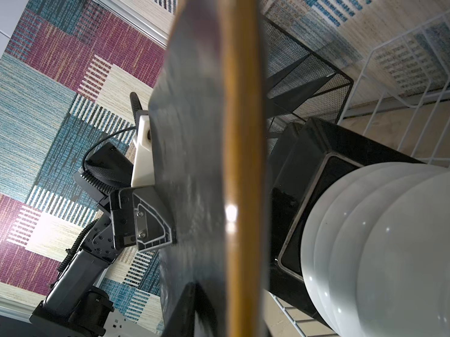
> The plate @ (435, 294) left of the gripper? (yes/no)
No
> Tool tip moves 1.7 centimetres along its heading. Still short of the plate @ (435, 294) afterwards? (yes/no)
Yes
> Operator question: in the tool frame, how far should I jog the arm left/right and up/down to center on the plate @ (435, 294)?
Right: 15.5 centimetres, then down: 4.5 centimetres
